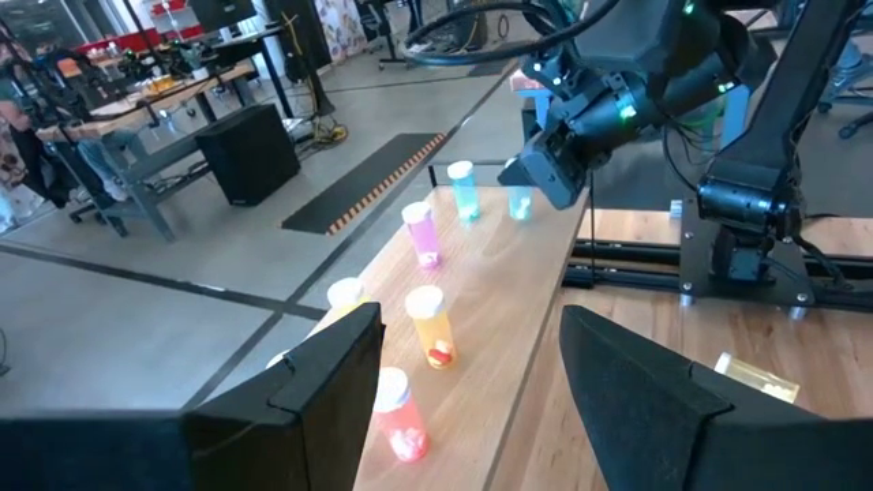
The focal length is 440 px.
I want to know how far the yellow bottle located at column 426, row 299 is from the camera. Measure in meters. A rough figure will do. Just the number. 0.30
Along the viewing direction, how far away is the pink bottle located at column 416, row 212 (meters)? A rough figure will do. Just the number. 0.41
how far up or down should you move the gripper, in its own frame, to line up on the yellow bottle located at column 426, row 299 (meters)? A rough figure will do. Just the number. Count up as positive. -0.08
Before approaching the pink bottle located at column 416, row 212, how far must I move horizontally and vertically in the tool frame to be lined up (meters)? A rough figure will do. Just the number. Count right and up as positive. [-0.03, -0.05]
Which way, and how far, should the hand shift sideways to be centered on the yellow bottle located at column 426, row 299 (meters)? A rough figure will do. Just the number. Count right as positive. -0.02
